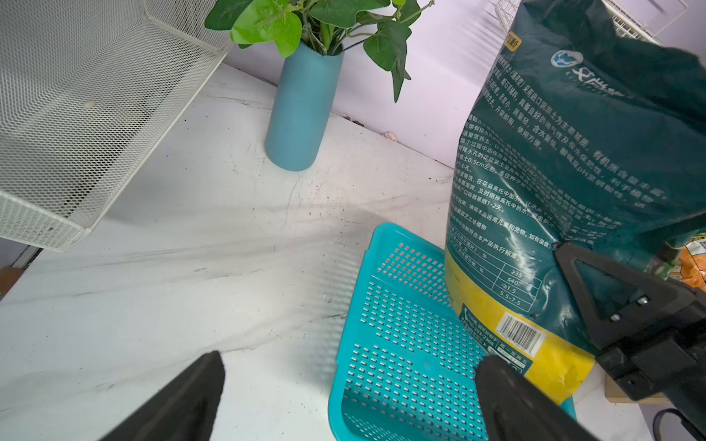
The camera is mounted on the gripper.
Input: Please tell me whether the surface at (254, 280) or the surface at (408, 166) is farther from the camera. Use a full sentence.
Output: Checking the surface at (254, 280) against the surface at (408, 166), the farther from the camera turns out to be the surface at (408, 166).
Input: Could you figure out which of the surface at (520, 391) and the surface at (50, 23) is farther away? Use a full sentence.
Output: Between the surface at (520, 391) and the surface at (50, 23), the object deeper in the scene is the surface at (50, 23).
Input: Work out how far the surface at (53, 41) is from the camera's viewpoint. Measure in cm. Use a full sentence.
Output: The estimated depth of the surface at (53, 41) from the camera is 26.7 centimeters.
